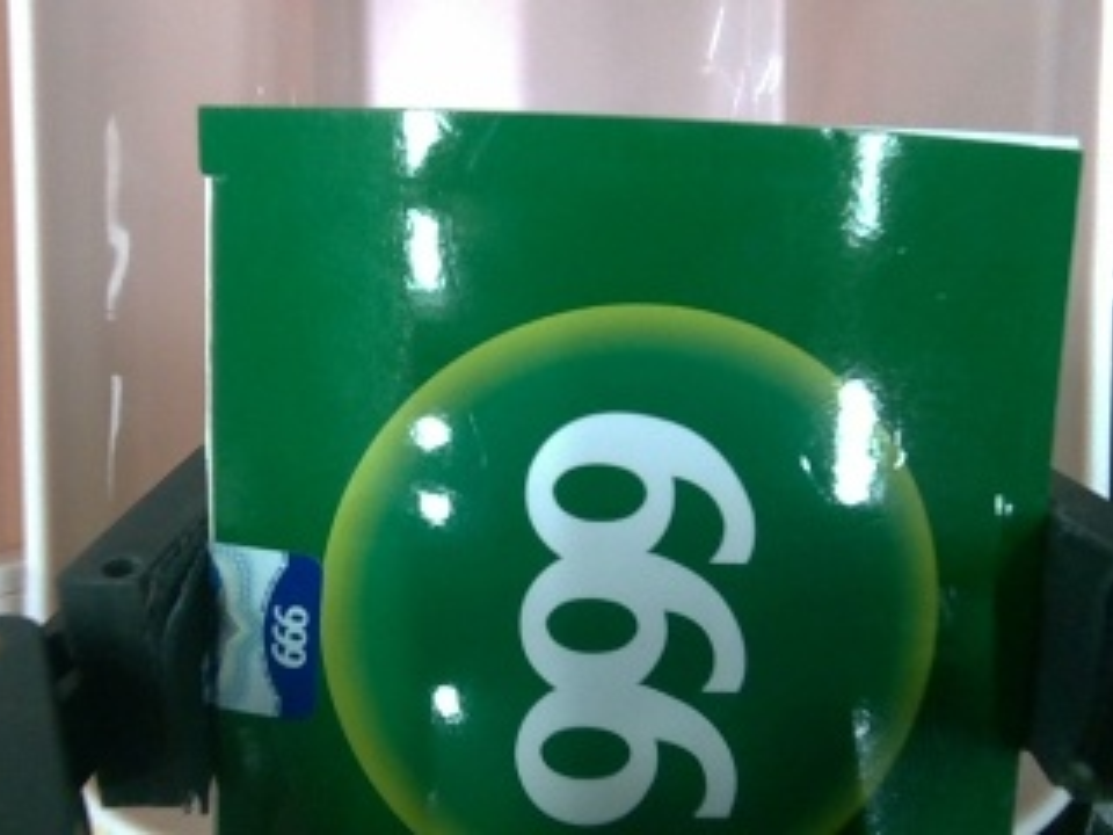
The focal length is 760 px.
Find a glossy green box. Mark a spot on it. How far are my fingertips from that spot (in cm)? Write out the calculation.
Where the fingertips would meet: at (583, 461), depth: about 11.2 cm
Glossy green box: at (634, 356), depth: about 6.7 cm
Forward = object depth - fingertip depth = 6.7 - 11.2 = -4.5 cm
Right of the fingertips: about 0.0 cm
Down from the fingertips: about -1.2 cm
Distance = sqrt(forward^2 + right^2 + down^2) = sqrt((-4.5)^2 + 0.0^2 + (-1.2)^2) = 4.7 cm
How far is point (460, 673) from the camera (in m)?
0.071
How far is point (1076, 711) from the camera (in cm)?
6.8
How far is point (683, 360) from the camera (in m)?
0.067
